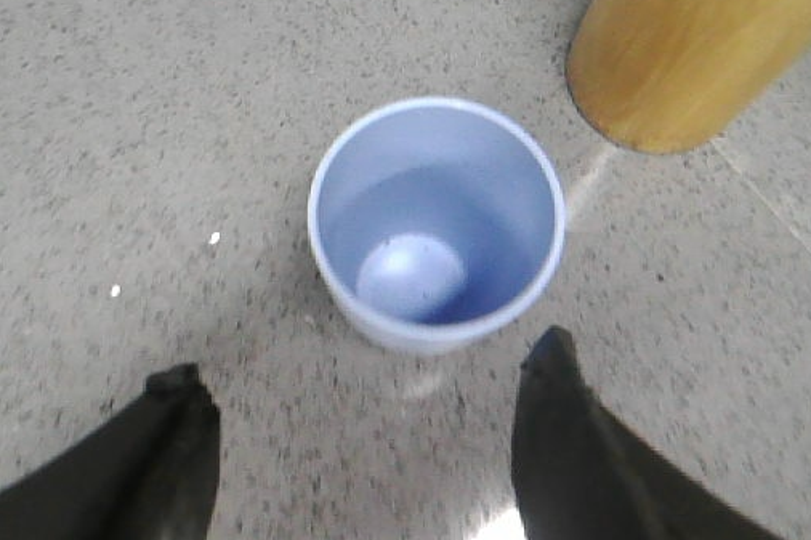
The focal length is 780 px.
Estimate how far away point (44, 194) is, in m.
0.348
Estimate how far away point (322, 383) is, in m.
0.327
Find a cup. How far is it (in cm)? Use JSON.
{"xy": [436, 218], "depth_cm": 32.2}
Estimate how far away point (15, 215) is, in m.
0.345
